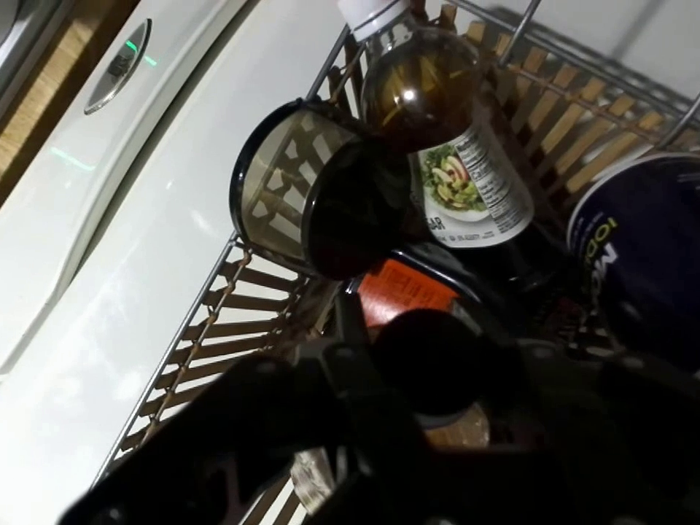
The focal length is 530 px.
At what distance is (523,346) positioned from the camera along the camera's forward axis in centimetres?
13.1

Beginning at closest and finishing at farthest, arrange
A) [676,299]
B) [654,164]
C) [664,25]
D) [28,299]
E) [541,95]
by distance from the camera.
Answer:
[676,299] → [654,164] → [541,95] → [664,25] → [28,299]

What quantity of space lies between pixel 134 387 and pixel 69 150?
0.718 ft

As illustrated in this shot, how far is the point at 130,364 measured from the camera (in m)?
0.382

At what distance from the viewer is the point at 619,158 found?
298 mm

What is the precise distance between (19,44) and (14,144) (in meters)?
0.104

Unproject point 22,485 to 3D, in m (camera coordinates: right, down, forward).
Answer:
(-0.241, 0.165, 0.378)

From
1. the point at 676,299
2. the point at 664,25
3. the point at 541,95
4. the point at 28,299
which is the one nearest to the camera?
the point at 676,299

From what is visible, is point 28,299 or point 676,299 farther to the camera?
point 28,299

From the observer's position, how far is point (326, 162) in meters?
0.249

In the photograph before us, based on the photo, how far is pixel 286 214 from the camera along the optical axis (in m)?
0.253

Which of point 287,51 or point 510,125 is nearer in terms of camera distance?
point 510,125

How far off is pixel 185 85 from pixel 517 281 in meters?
0.283

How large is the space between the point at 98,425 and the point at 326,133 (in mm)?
279

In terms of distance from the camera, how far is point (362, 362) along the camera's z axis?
0.404 feet

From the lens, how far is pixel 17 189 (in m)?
0.477

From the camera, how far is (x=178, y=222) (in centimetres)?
38.7

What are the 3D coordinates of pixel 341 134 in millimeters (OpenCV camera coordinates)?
(-4, -61, 255)

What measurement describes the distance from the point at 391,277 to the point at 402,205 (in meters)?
0.039

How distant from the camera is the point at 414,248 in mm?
294

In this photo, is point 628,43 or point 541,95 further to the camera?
point 628,43

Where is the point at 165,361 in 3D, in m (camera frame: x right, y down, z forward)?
(-0.101, 0.054, 0.285)

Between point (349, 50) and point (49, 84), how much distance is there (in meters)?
0.437
